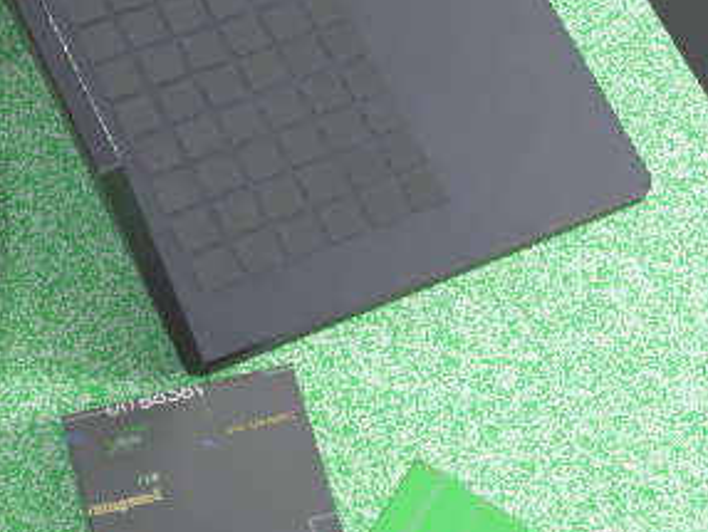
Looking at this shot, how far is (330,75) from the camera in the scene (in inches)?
31.63

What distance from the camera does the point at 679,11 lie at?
1.781 metres

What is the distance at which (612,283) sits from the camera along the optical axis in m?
0.791

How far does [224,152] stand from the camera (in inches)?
30.83

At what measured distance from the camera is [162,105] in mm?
788

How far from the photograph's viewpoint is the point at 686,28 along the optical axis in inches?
69.83

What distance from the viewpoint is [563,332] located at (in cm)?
77.8
